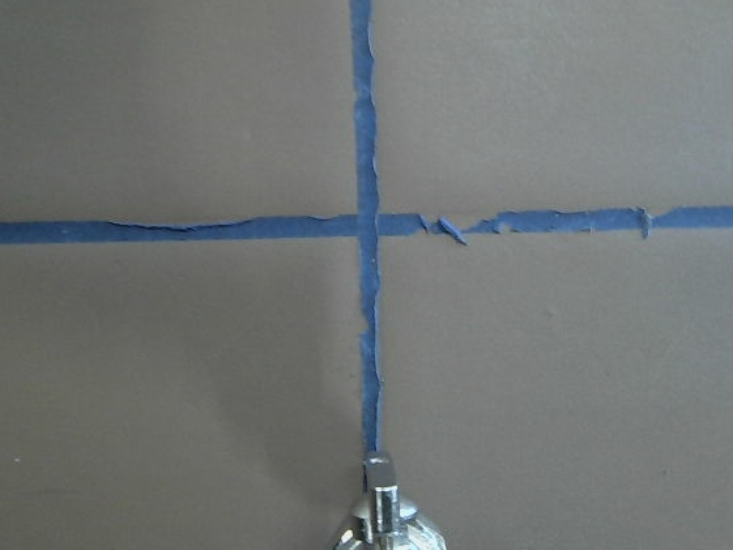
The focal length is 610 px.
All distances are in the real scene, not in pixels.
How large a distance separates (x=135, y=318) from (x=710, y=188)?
26.2cm

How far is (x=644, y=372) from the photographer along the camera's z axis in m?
0.268

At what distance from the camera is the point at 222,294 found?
10.51 inches

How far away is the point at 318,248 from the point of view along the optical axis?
0.883 ft

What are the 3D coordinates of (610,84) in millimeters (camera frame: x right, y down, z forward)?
(110, -86, 277)

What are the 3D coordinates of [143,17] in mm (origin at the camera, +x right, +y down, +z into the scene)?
(-100, -116, 275)

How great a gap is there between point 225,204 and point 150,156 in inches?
1.56

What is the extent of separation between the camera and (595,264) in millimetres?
271

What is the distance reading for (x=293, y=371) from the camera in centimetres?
26.5

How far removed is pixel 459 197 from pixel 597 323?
0.083 m

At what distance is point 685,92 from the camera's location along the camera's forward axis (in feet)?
0.910

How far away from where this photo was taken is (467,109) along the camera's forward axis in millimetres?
275

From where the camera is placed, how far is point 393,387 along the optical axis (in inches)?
10.45

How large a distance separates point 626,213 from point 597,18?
0.089 metres

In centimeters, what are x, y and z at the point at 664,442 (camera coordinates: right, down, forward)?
(13.1, 7.4, 26.7)

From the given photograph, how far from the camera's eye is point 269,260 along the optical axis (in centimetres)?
26.8

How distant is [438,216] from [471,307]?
0.043 m

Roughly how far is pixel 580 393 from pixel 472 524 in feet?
0.243
